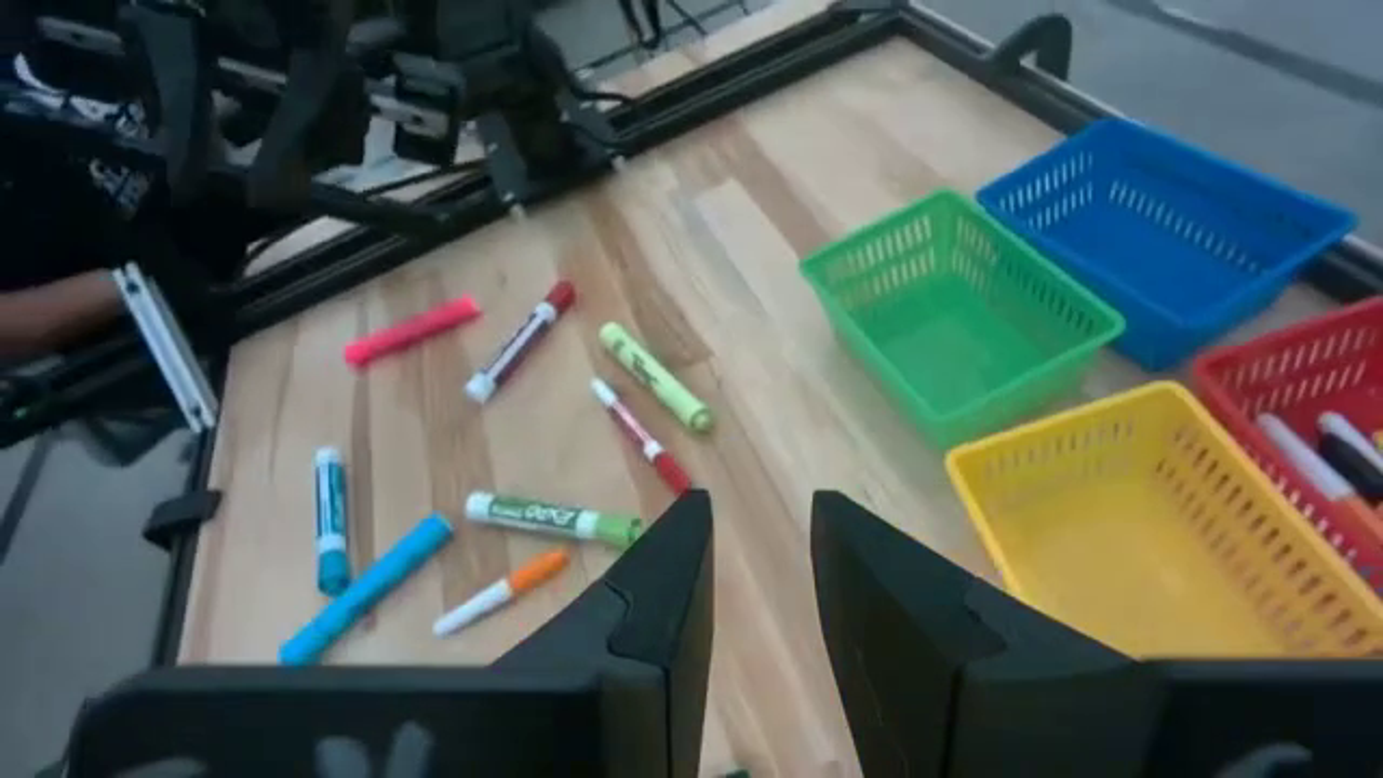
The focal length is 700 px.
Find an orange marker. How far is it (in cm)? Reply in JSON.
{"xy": [545, 565], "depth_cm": 41.0}
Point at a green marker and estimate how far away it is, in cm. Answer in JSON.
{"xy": [688, 409], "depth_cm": 44.4}
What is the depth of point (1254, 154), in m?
1.62
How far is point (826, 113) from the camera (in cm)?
63.8
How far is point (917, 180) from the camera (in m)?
0.55
